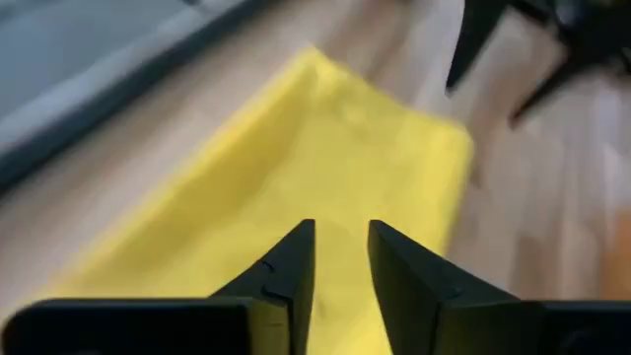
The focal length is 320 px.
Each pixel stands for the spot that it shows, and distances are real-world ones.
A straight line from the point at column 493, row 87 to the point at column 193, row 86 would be 334 mm long.
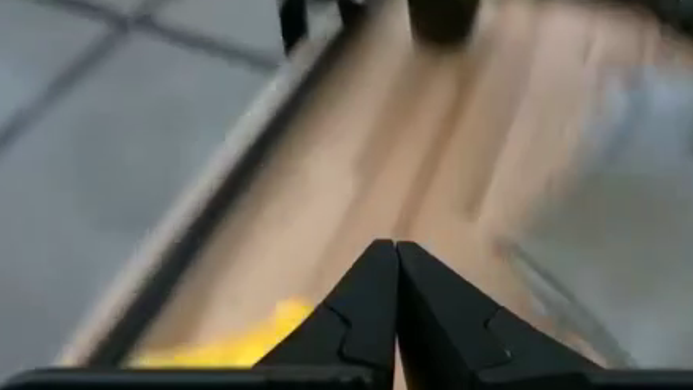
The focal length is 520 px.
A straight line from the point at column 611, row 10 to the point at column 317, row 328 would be 606 mm long.
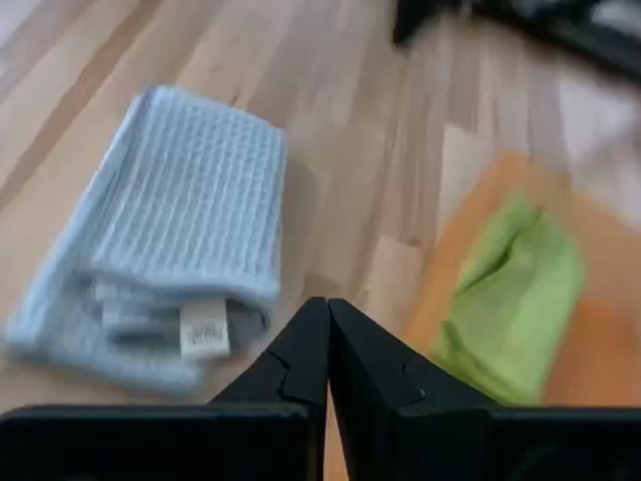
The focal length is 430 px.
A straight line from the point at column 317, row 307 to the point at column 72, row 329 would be 164 mm long.
